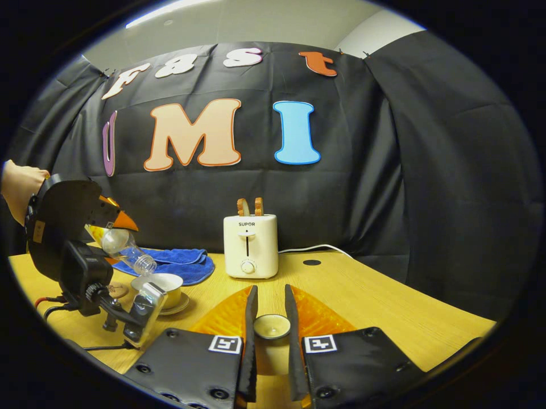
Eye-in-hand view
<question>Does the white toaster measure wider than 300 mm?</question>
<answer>no</answer>
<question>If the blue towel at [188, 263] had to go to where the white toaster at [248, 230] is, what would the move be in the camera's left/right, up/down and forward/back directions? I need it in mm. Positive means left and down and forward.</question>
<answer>-192, -123, -52</answer>
